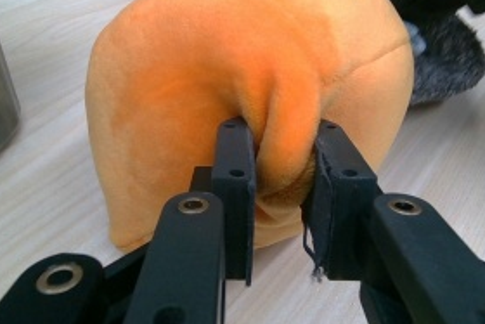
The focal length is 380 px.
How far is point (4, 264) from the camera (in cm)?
15.5
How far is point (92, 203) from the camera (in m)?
0.177
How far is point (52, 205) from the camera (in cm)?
17.4
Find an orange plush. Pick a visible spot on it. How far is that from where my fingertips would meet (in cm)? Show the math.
Where the fingertips would meet: pixel (276, 154), depth ≈ 11.4 cm
Orange plush: pixel (264, 38), depth ≈ 9.2 cm
Ahead = object depth - fingertip depth = 9.2 - 11.4 = -2.2 cm
Right of the fingertips ≈ -0.5 cm
Down from the fingertips ≈ -3.0 cm
Distance = sqrt(ahead^2 + right^2 + down^2) = sqrt((-2.2)^2 + (-0.5)^2 + (-3.0)^2) = 3.8 cm
